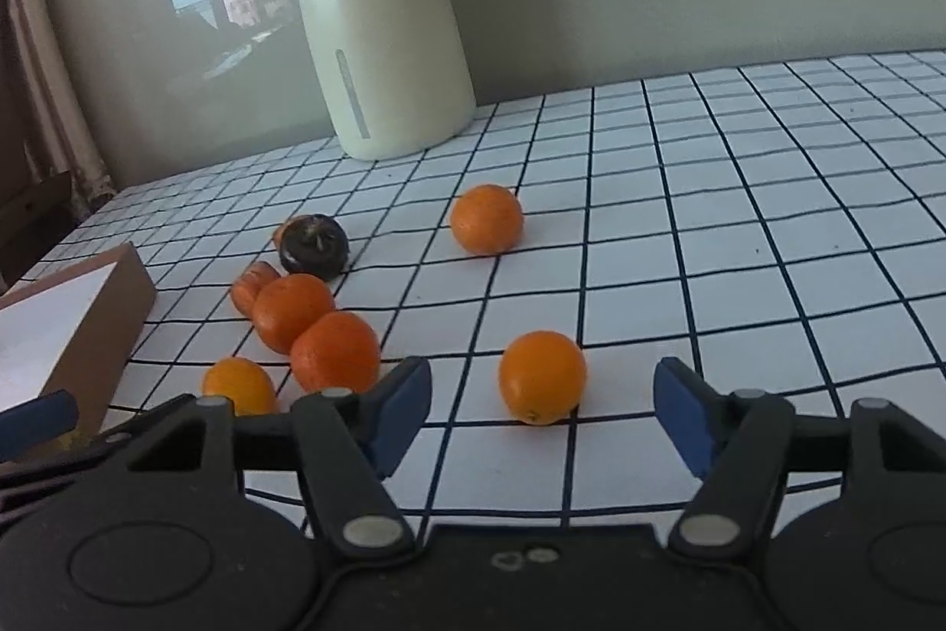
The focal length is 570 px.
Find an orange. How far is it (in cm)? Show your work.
Location: (543, 376)
Opposite edges: (542, 330), (542, 425)
Size in pixels = 425 − 330 = 95 px
Physical size ≈ 3.3 cm
Depth = focal length × physical size / size in pixels = 570 × 3.3 / 95 = 19.8 cm
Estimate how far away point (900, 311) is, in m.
0.20
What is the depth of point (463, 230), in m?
0.30
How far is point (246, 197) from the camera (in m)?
0.48
